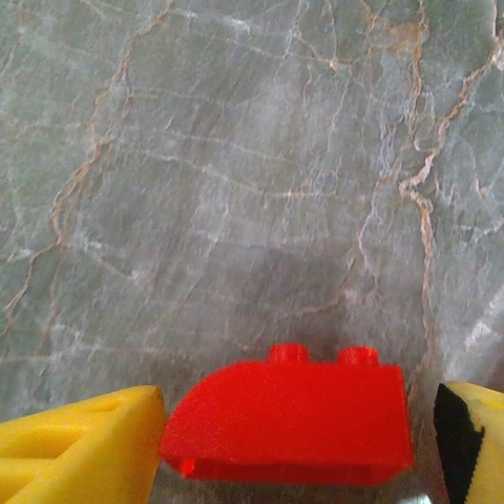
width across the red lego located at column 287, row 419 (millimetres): 27
